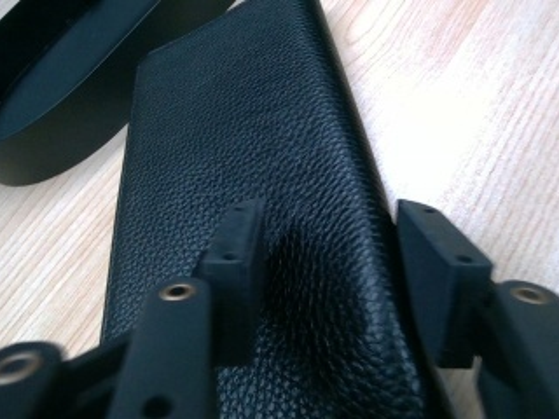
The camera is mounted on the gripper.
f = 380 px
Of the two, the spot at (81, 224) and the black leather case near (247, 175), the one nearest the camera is the black leather case near (247, 175).
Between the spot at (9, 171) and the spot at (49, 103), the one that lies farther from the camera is the spot at (49, 103).
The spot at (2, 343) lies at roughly 6.4 in from the camera.
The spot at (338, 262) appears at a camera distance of 3.6 in.
